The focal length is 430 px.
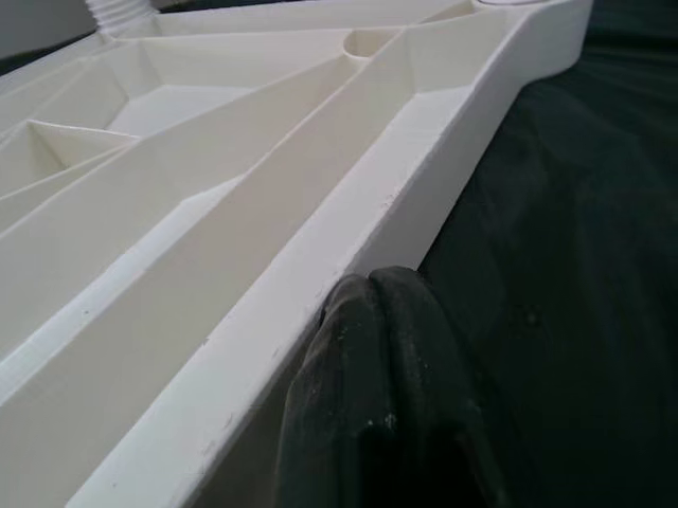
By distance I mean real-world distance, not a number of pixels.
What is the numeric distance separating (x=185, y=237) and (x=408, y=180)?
6.1 centimetres

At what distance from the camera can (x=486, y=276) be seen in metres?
0.12

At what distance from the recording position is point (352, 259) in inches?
3.76

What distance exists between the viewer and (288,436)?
0.209ft

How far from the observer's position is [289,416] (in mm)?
66

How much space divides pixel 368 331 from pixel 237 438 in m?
0.03

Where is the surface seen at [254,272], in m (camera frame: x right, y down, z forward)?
(-0.022, 0.006, 0.113)

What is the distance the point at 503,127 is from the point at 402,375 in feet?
0.46

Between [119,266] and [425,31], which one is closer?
[119,266]

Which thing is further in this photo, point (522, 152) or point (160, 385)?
point (522, 152)

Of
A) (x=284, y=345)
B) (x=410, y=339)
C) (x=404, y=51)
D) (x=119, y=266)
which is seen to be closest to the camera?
(x=410, y=339)

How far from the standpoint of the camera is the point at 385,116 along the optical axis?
16.7 centimetres

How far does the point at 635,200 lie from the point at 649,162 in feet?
0.07

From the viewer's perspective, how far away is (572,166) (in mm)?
146

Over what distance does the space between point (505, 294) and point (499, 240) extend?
1.7 cm

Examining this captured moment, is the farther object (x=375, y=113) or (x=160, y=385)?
(x=375, y=113)

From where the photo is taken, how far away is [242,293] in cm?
11.4

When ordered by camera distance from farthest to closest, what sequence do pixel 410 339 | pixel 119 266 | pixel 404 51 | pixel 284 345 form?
pixel 404 51
pixel 119 266
pixel 284 345
pixel 410 339

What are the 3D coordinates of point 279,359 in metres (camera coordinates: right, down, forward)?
(-0.012, 0.022, 0.086)

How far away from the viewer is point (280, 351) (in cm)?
8.8

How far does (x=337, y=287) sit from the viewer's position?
0.09 m

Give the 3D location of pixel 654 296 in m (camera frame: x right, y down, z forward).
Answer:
(0.078, 0.012, 0.106)
